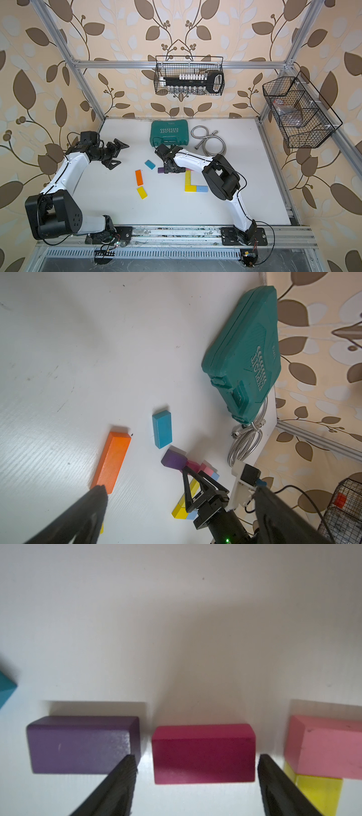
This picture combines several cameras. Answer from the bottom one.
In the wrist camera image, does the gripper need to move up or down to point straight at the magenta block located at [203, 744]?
up
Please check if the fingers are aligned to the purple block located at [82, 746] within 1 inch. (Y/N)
N.
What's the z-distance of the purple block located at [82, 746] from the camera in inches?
3.8
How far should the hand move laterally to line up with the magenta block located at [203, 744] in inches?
0.2 right
